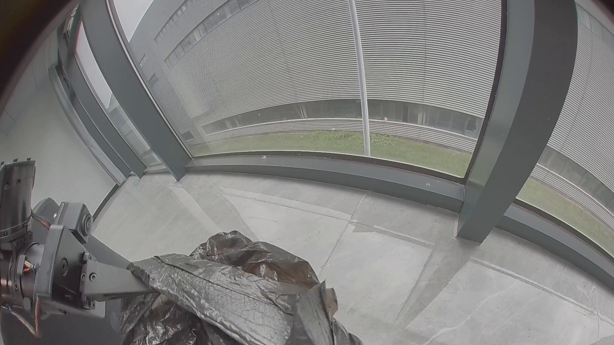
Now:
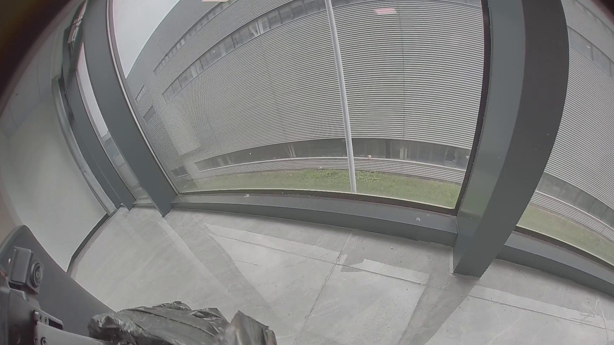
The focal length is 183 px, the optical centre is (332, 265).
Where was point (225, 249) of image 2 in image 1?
[244, 208]
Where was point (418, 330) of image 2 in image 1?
[420, 283]
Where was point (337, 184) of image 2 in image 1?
[350, 146]
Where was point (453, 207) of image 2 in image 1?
[462, 176]
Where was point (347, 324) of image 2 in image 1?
[358, 274]
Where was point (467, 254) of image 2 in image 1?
[469, 220]
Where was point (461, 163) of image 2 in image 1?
[473, 135]
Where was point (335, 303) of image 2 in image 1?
[348, 256]
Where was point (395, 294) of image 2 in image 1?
[402, 250]
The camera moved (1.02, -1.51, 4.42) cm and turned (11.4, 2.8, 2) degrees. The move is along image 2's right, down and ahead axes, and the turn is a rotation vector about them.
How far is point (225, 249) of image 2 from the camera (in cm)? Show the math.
In image 1: (244, 208)
Lens distortion: too large to triangulate
Estimated depth ≈ 50.7 cm
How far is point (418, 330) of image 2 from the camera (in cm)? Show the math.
In image 1: (420, 283)
Lens distortion: too large to triangulate
Estimated depth ≈ 28.2 cm
